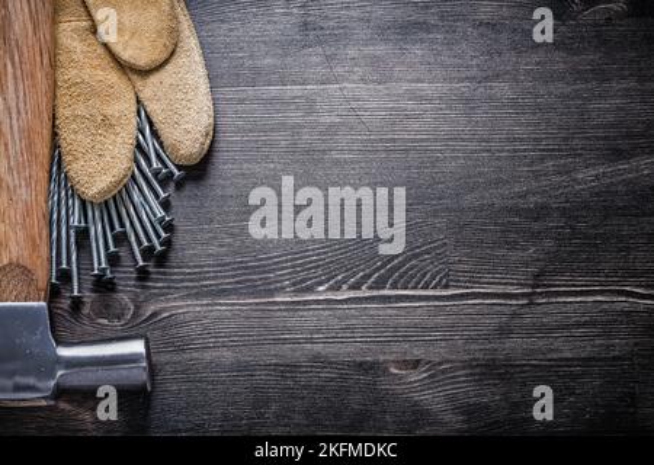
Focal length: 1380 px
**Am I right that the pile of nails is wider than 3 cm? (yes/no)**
yes

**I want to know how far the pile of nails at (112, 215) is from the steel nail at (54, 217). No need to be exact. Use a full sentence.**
The steel nail at (54, 217) lies at a distance from the pile of nails at (112, 215) of about 3 cm.

